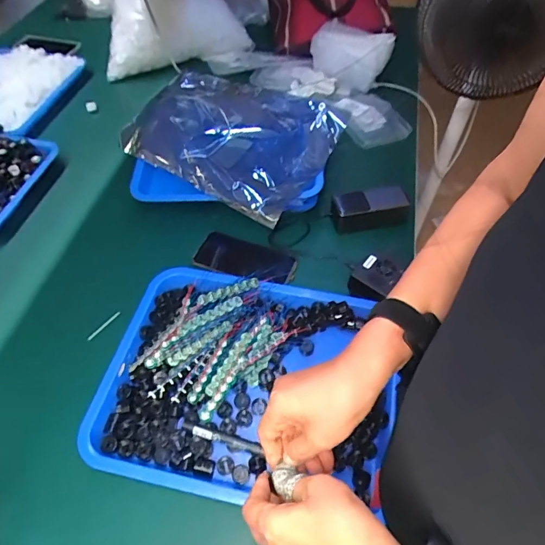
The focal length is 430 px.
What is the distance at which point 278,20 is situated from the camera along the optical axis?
113.6cm

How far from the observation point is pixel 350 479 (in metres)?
0.51

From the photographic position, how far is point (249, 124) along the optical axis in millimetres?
760

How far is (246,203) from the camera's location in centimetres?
68.5

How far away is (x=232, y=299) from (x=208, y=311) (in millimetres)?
38

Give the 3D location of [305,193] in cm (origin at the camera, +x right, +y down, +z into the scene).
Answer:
(5.5, -13.0, 71.0)

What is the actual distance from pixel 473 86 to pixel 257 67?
1.518ft

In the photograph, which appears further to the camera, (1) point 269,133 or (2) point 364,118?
(2) point 364,118

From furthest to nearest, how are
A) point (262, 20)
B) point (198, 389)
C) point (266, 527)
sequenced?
1. point (262, 20)
2. point (198, 389)
3. point (266, 527)

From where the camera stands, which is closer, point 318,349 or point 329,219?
point 318,349

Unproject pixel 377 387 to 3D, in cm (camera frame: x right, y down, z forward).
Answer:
(8.6, 9.4, 35.3)

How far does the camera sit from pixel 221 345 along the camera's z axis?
0.59 meters

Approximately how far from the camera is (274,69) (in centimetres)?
98.7

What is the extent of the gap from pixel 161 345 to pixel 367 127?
63.0 centimetres

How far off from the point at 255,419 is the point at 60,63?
955 mm

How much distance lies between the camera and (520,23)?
71.0 cm

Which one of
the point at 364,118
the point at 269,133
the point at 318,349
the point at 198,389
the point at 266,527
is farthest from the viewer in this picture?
the point at 364,118

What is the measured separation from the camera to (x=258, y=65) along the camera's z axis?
3.233 feet

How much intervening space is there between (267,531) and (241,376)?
0.897 ft

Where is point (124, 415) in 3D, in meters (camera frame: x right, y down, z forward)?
(-0.189, 0.182, 0.548)

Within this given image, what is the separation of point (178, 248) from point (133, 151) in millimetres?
193

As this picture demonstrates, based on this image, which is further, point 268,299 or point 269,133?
point 269,133

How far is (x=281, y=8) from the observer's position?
3.824ft
